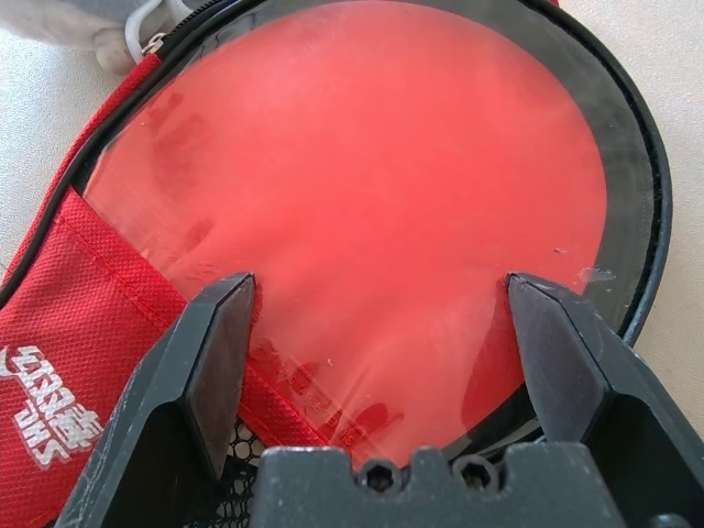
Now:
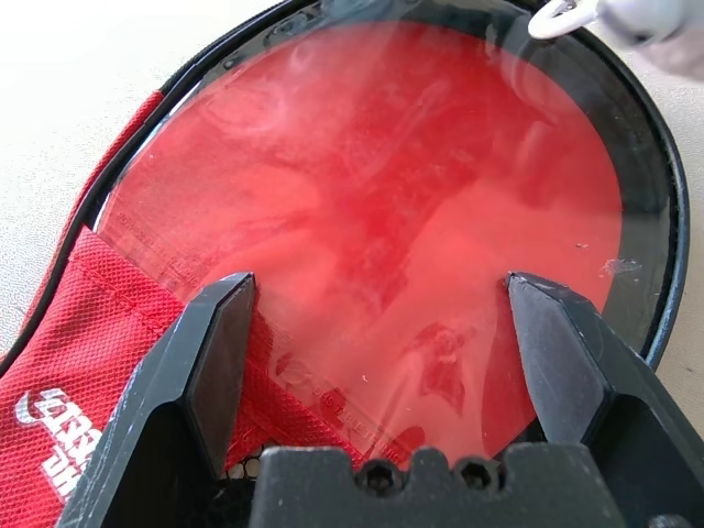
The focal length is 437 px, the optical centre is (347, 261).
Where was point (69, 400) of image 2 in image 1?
[44, 358]
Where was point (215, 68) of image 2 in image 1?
[215, 35]
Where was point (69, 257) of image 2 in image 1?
[55, 219]
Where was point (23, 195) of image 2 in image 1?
[19, 151]
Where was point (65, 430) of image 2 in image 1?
[38, 386]
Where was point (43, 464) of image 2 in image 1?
[15, 416]
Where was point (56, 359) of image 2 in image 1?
[35, 317]
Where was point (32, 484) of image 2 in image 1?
[4, 434]
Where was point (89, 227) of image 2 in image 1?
[76, 190]
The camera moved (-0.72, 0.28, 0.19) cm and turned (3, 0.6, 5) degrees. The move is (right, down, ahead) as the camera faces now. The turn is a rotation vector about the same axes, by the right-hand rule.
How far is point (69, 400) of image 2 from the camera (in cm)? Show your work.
Match in image 1: (44, 358)
Lens distortion: small
Corrected for the turn = (44, 358) rotated by (-3, -0.6, -5) degrees = (43, 410)
Disparity in x = 43 - 69 = -26 px
Pixels from centre = 43 - 347 = -304 px
Depth = (focal length * move right - pixels from centre * move ahead) / disparity = (437 * (-0.72) - (-304) * 0.19) / (-26) = (-314.64 - (-57.76)) / (-26) = -256.88 / (-26) = 9.9 cm
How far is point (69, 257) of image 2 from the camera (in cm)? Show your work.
Match in image 1: (55, 219)
Lens distortion: small
Corrected for the turn = (55, 219) rotated by (-3, -0.6, -5) degrees = (47, 268)
Disparity in x = 47 - 69 = -22 px
Pixels from centre = 47 - 347 = -300 px
Depth = (focal length * move right - pixels from centre * move ahead) / disparity = (437 * (-0.72) - (-300) * 0.19) / (-22) = (-314.64 - (-57)) / (-22) = -257.64 / (-22) = 11.7 cm
